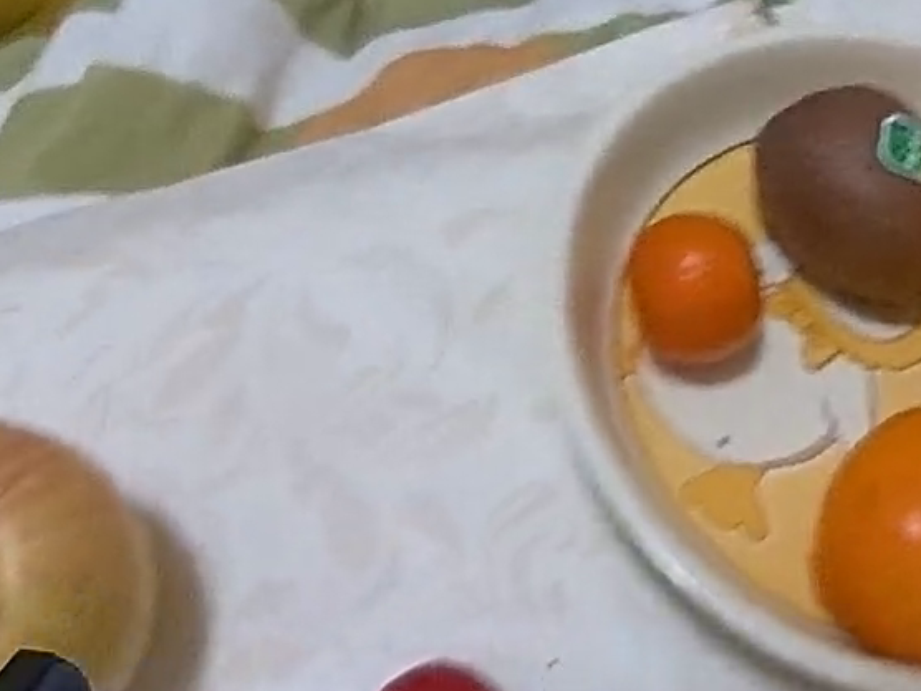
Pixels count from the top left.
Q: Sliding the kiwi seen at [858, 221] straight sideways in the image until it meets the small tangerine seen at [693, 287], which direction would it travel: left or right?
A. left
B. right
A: A
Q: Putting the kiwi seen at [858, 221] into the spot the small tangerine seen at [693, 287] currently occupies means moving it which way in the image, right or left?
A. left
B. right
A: A
